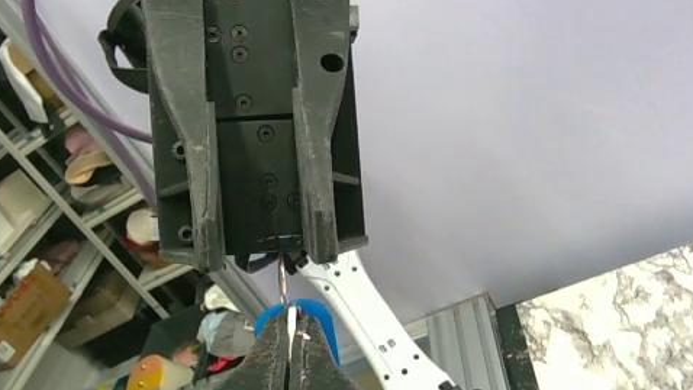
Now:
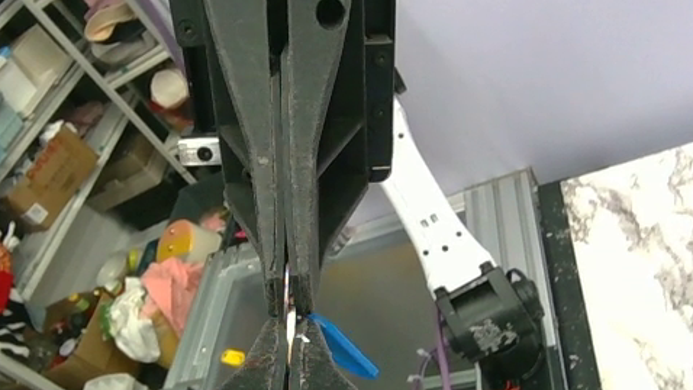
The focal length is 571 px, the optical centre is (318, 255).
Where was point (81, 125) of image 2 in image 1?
[56, 263]
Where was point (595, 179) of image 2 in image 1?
[547, 300]
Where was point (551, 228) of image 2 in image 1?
[511, 349]
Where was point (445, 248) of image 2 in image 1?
[404, 371]
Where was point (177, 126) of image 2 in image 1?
[151, 262]
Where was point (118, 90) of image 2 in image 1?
[94, 229]
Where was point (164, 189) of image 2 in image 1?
[136, 324]
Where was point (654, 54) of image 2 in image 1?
[584, 187]
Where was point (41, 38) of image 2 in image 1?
[22, 181]
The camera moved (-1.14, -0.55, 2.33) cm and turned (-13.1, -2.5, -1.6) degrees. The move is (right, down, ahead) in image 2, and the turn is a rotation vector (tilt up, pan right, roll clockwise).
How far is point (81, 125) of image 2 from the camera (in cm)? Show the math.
In image 1: (56, 263)
Lens distortion: small
Corrected for the turn = (56, 263) rotated by (13.1, 2.5, 1.6) degrees = (81, 125)
Parallax in x = 81 - 81 = 0 px, too small to triangulate
Depth ~ 253.2 cm
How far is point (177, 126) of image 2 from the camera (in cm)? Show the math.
In image 1: (151, 262)
Lens distortion: small
Corrected for the turn = (151, 262) rotated by (13.1, 2.5, 1.6) degrees = (176, 126)
Parallax in x = 176 - 177 = -1 px, too small to triangulate
Depth ~ 256.0 cm
